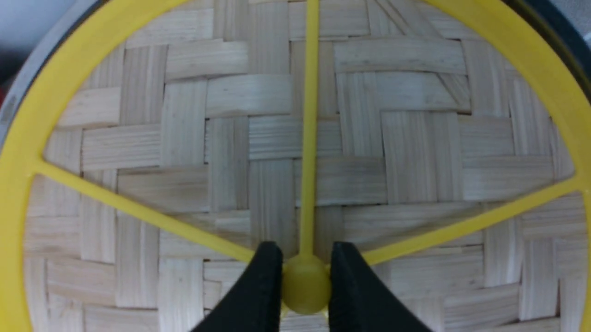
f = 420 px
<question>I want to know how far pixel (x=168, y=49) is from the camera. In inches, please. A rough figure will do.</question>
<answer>5</answer>
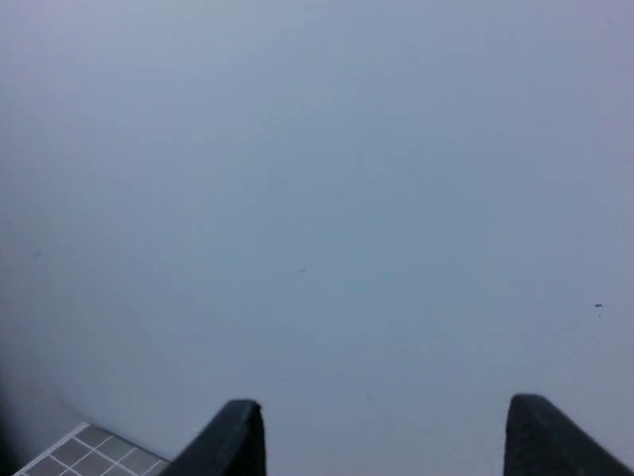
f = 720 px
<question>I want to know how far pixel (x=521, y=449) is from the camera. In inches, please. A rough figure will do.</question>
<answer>4</answer>
